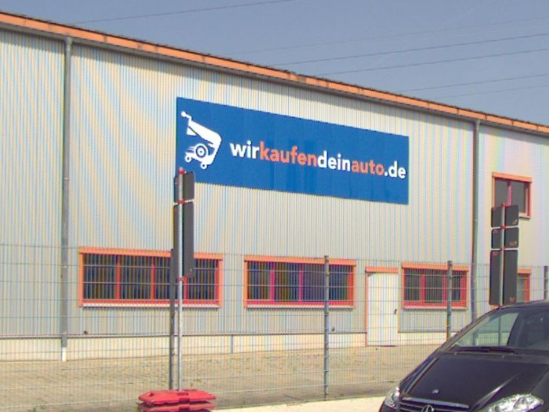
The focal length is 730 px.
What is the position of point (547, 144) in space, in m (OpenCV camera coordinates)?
(9.96, -2.12, 27.33)

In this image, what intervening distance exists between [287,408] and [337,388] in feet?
9.14

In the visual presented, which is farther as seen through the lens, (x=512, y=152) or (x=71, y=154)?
(x=512, y=152)

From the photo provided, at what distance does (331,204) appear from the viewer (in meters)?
21.6

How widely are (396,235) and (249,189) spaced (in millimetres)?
5461

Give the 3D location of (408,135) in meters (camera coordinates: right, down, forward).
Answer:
(4.22, -2.12, 23.59)

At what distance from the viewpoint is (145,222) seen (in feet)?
60.4

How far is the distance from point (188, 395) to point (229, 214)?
36.1 feet

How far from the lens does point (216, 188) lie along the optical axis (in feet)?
64.3

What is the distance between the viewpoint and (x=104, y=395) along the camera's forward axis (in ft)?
34.9

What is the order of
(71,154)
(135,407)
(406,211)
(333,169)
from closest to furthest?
1. (135,407)
2. (71,154)
3. (333,169)
4. (406,211)

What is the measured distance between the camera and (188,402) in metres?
8.91

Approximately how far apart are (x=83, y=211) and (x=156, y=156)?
7.80ft

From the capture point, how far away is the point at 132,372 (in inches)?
528

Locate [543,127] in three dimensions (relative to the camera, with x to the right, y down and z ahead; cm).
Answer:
(966, -269, 2703)

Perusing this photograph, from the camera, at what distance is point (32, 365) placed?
14466mm

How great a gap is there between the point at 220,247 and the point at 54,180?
182 inches

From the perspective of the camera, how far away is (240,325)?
19.5m

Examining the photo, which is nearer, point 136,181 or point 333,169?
point 136,181

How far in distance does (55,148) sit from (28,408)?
9073mm

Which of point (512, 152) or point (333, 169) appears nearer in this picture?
point (333, 169)

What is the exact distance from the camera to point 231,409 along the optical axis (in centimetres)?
914

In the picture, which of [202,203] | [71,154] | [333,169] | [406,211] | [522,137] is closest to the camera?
[71,154]
